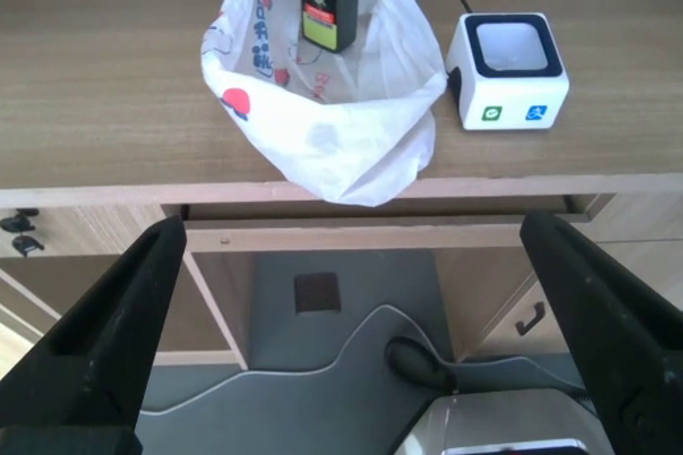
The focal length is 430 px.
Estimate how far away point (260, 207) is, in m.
0.51
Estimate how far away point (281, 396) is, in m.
0.99
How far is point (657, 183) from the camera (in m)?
0.44
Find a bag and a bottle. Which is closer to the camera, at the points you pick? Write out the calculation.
Bag: at (330, 111), depth ≈ 34.7 cm
Bottle: at (335, 30), depth ≈ 49.5 cm
Depths: 34.7 < 49.5
Answer: bag
